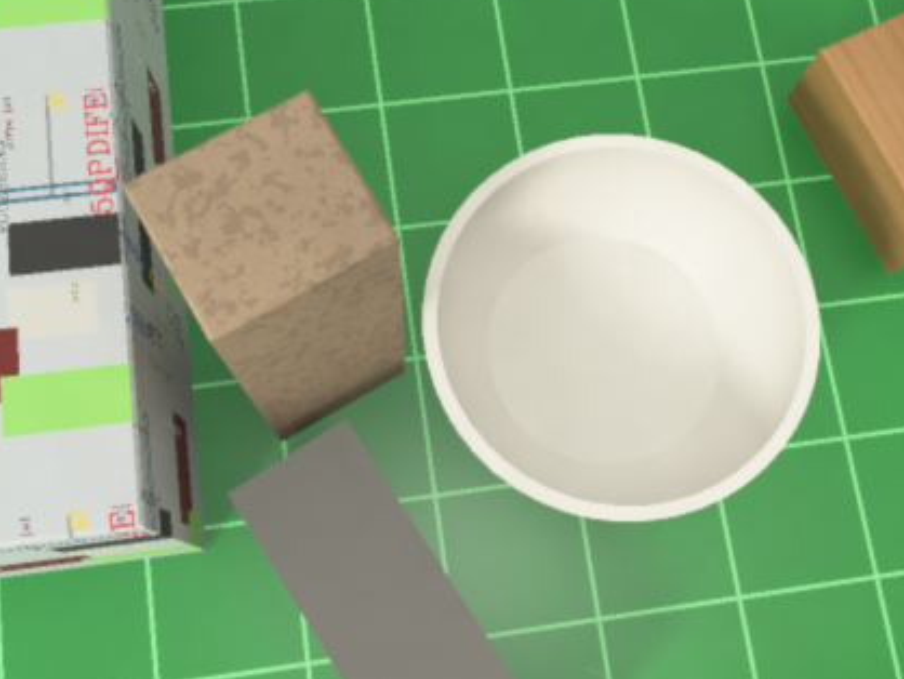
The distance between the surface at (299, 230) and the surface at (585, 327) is 10.6 cm.
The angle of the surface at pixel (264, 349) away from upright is 0 degrees.
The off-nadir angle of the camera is 15 degrees.
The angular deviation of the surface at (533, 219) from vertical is 36 degrees.
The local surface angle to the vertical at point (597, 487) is 34 degrees.
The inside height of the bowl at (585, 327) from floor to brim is 2.5 cm.
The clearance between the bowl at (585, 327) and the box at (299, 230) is 0.4 cm.
